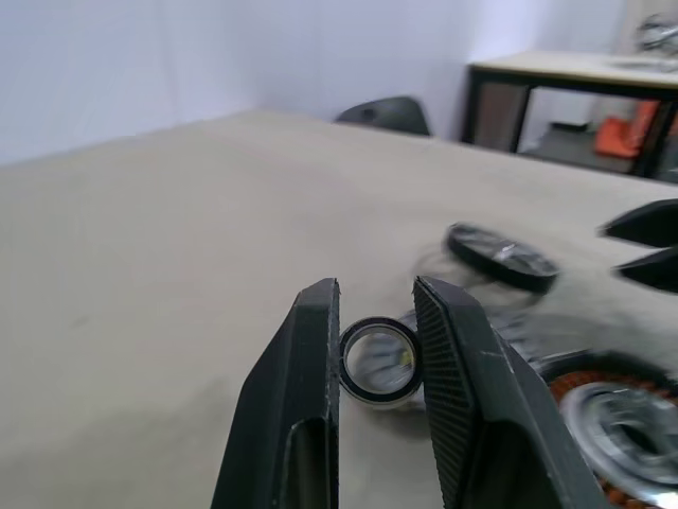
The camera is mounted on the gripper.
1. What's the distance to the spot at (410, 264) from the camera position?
12.1 inches
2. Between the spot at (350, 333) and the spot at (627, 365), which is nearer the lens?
the spot at (350, 333)
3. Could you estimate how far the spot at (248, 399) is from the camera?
2.6 inches
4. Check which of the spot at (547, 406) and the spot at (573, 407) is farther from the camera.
the spot at (573, 407)
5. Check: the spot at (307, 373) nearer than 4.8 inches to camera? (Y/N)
Y
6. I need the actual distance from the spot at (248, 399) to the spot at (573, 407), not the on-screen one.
6.0 inches
